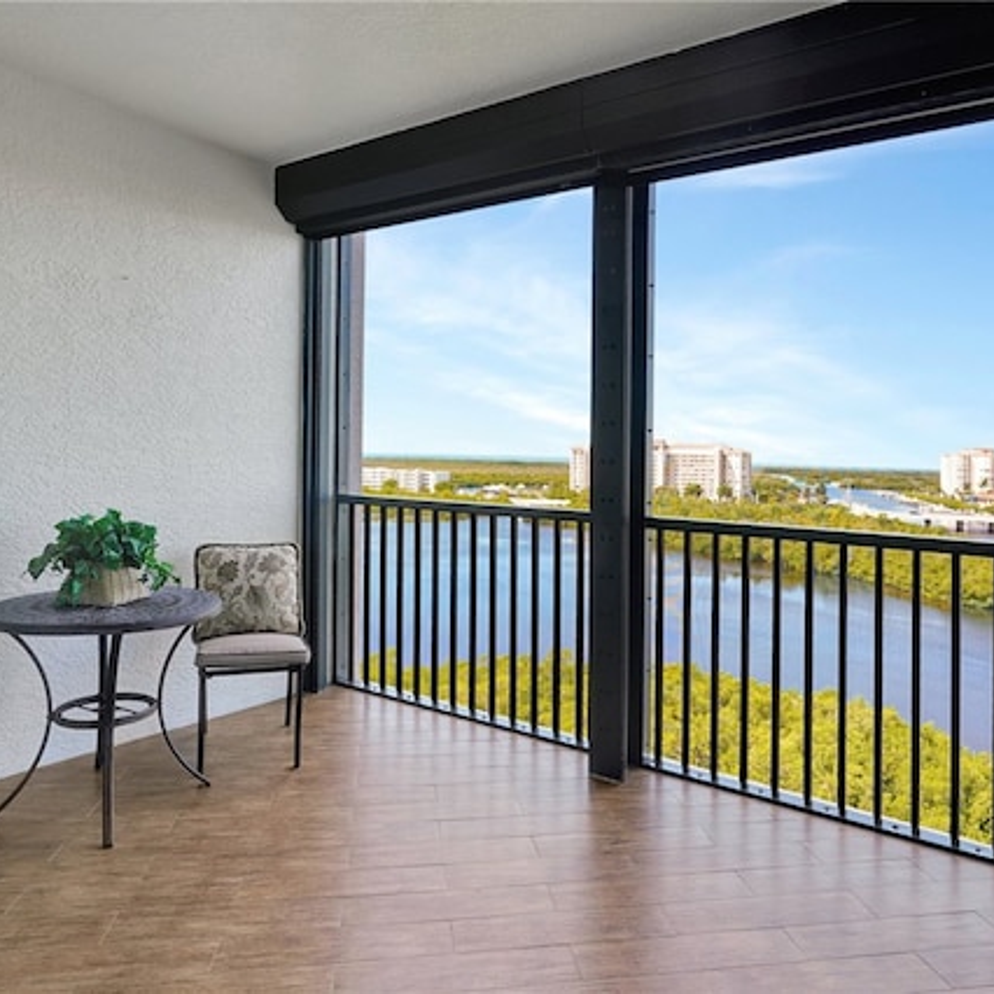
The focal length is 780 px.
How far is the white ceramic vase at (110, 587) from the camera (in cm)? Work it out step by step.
Edge pixels: (79, 594), (151, 591)
Real span ≈ 24.5 cm
Apparent span = √((151 - 79)² + (594 - 591)²) = 72 px
Distance from the camera = focal length · real span / apparent span = 780 · 24.5 / 72 = 265.4 cm
